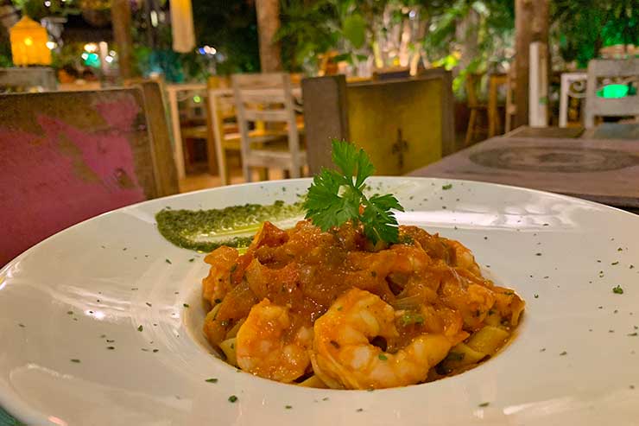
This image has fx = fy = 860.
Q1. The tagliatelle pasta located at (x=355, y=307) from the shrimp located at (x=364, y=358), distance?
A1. about 0.023 m

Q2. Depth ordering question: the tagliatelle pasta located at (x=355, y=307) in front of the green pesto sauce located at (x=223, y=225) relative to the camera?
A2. yes

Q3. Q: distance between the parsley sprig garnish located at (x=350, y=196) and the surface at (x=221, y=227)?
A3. about 0.101 m

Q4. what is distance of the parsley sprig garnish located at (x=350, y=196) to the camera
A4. about 0.399 m

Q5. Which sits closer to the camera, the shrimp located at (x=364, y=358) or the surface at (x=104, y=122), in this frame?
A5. the shrimp located at (x=364, y=358)

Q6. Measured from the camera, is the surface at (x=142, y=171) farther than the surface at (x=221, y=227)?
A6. yes

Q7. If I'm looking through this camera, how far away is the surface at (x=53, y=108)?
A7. about 0.555 m

